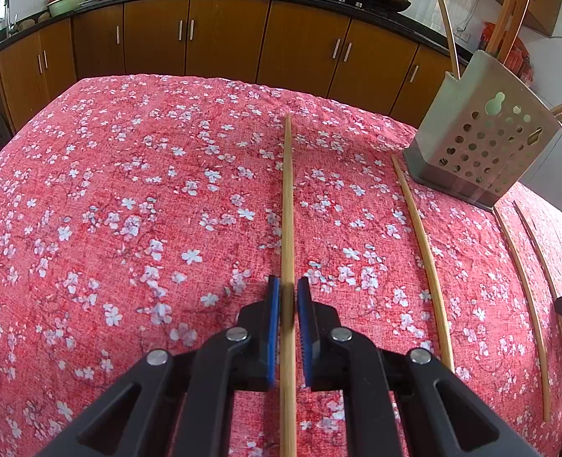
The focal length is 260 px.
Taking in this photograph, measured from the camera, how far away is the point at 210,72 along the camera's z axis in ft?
3.524

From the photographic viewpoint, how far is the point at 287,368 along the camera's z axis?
0.334ft

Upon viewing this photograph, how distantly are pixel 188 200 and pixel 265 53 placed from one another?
1171 millimetres

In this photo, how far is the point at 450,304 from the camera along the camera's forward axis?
0.142m

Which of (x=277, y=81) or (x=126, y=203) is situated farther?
(x=277, y=81)

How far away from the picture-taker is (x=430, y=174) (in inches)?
8.26

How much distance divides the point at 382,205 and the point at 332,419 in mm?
151

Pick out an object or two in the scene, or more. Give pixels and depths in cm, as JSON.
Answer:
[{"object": "grey perforated utensil holder", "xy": [484, 134], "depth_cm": 16.0}, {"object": "red floral tablecloth", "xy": [120, 222], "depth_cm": 13.2}]

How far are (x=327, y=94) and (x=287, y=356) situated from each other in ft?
4.338

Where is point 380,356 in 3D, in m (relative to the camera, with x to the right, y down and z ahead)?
(0.030, 0.039, 0.066)

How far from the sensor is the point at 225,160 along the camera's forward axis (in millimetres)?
182

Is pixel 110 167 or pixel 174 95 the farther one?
pixel 174 95

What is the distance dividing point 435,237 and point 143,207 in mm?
211

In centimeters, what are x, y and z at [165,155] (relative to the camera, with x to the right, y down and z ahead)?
(-8.7, -5.4, 17.4)

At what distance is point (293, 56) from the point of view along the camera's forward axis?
39.93 inches

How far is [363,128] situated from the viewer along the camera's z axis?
10.09 inches

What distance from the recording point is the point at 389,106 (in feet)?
3.931

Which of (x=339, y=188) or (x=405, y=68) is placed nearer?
(x=339, y=188)
